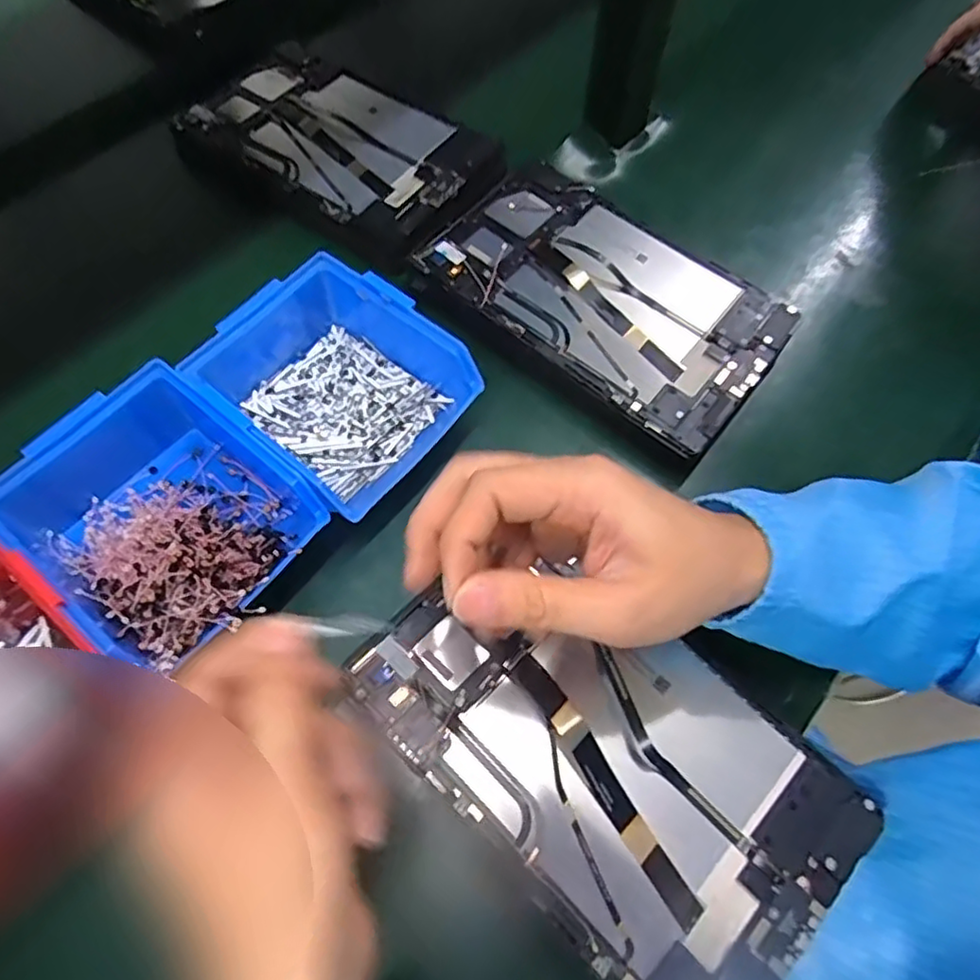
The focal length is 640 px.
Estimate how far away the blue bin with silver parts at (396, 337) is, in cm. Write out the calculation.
Edges: (252, 297), (426, 454)
Real size ≈ 14.9 cm
Size in pixels = √((426 − 252)² + (454 − 297)²) = 234 px
Depth = focal length × real size ÷ size in pixels = 640 × 14.9 ÷ 234 = 40.8 cm
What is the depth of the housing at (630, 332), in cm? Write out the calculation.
Edges: (470, 209), (751, 394)
Real size ≈ 24.2 cm
Size in pixels = √((751 − 470)² + (394 − 209)²) = 336 px
Depth = focal length × real size ÷ size in pixels = 640 × 24.2 ÷ 336 = 46.1 cm
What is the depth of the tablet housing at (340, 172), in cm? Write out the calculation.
Edges: (172, 121), (505, 172)
Real size ≈ 28.5 cm
Size in pixels = √((505 − 172)² + (172 − 121)²) = 337 px
Depth = focal length × real size ÷ size in pixels = 640 × 28.5 ÷ 337 = 54.1 cm
